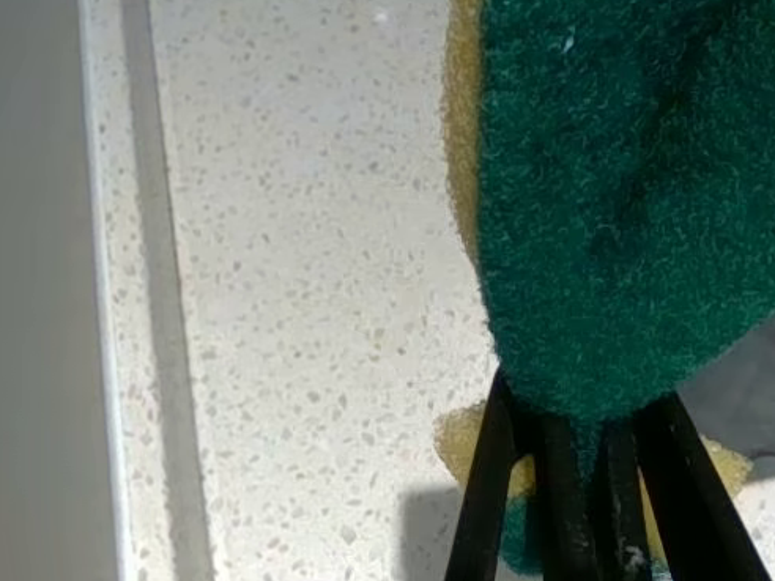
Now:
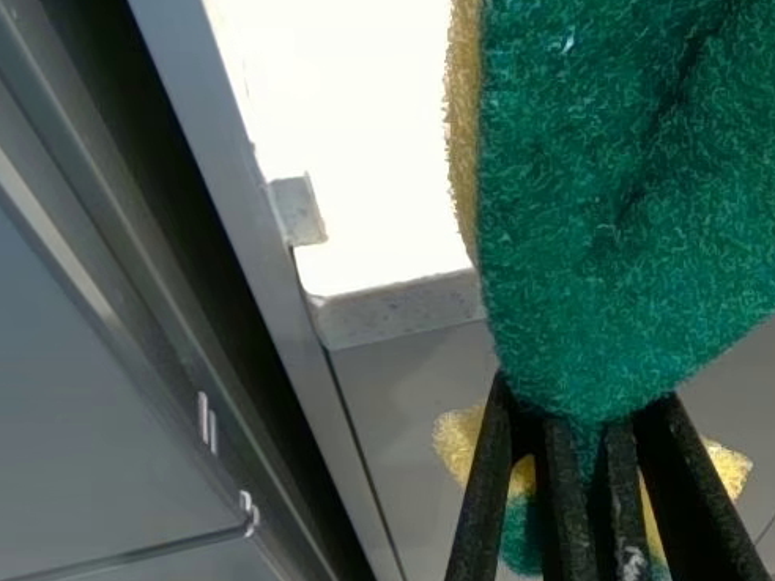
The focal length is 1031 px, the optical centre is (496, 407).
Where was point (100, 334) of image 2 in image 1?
out of view
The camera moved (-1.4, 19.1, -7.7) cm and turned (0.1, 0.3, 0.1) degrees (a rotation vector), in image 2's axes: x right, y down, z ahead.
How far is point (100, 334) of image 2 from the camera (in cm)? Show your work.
Match in image 1: out of view, so can't triangulate
Depth by eye ≈ 27.6 cm
